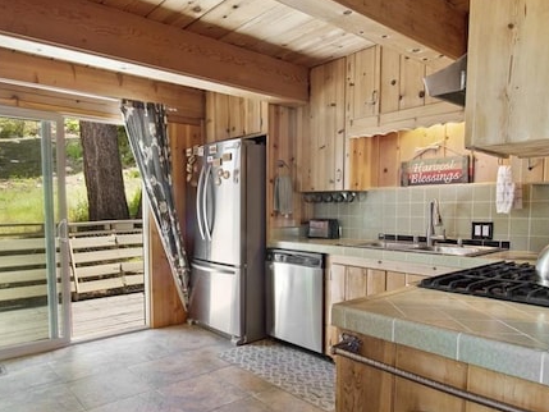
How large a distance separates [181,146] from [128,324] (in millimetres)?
1959

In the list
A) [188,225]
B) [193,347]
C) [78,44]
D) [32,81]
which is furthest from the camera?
[188,225]

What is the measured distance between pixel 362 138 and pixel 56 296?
117 inches

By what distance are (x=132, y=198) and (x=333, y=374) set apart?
436 centimetres

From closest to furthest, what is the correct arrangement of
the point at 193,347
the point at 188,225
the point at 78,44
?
the point at 78,44 < the point at 193,347 < the point at 188,225

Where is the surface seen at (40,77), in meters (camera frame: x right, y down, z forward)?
(-1.82, -1.00, 2.76)

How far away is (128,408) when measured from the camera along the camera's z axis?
228cm

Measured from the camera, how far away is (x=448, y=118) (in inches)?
110

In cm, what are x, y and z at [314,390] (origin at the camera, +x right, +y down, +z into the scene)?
(25, 124, 264)

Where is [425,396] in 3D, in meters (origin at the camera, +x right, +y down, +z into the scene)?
(0.41, 0.53, 1.14)

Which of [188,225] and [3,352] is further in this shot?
[188,225]

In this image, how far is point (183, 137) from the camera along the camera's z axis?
3.90 m

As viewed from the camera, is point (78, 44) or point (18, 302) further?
point (18, 302)

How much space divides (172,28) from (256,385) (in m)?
2.50

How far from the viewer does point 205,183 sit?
3.63 metres

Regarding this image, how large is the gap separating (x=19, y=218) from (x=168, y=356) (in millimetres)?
1695

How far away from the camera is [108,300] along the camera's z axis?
4945mm

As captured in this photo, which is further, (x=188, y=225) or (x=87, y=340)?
(x=188, y=225)

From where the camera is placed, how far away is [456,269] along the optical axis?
2.45 m

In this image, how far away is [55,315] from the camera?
3151 millimetres

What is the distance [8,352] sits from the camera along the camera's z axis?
2.87 metres

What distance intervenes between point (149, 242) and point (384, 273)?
2.25 metres

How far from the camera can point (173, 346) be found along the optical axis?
10.9ft
